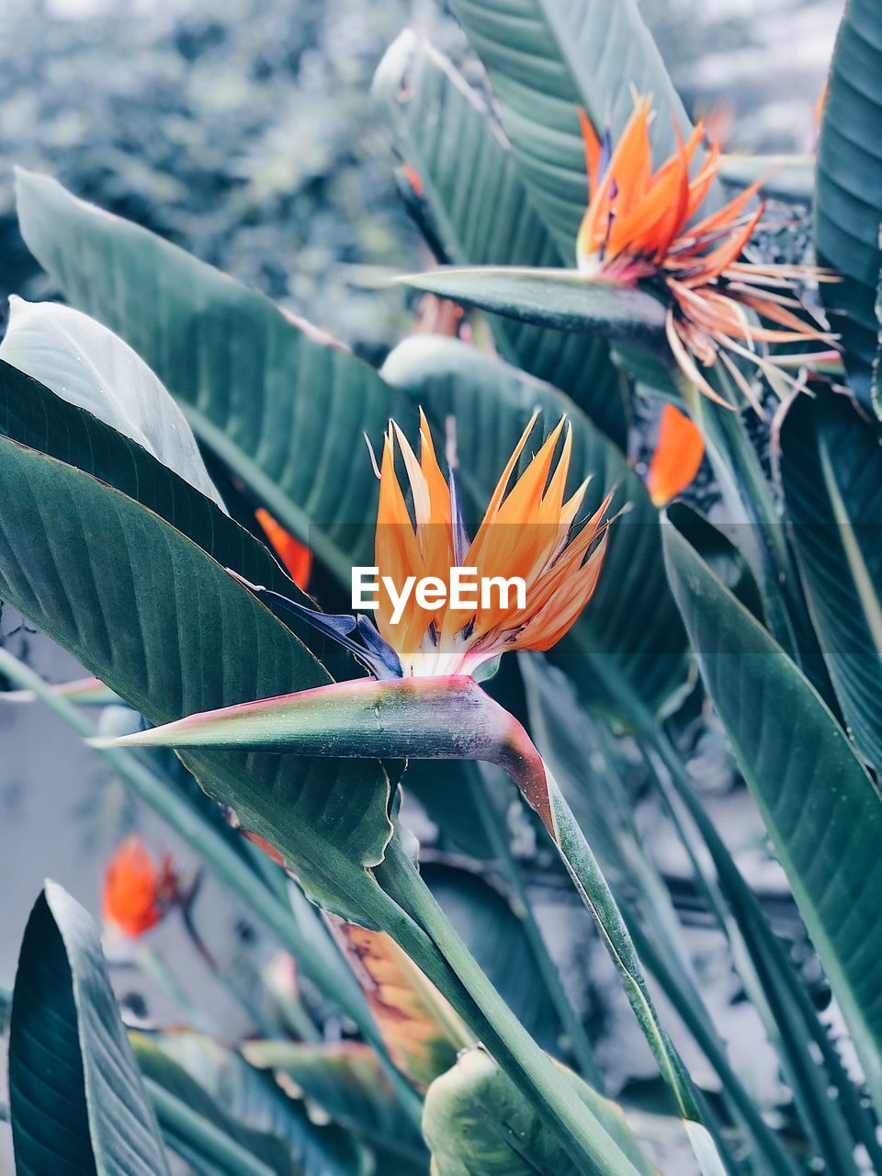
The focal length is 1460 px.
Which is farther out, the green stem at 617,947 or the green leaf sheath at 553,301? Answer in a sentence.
Given the green stem at 617,947 and the green leaf sheath at 553,301, the farther one from the lens is the green leaf sheath.
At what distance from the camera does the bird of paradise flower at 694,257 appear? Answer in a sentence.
The camera's distance to the bird of paradise flower at 694,257 comes out to 0.880 meters.
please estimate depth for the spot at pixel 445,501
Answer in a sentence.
The spot at pixel 445,501 is at a depth of 0.635 meters.
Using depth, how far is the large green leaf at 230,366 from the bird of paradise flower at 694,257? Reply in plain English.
Straight-line distance, the large green leaf at 230,366 to the bird of paradise flower at 694,257: 0.325 meters.
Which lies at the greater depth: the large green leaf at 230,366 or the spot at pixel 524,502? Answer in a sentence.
For the large green leaf at 230,366 versus the spot at pixel 524,502, the deeper object is the large green leaf at 230,366.
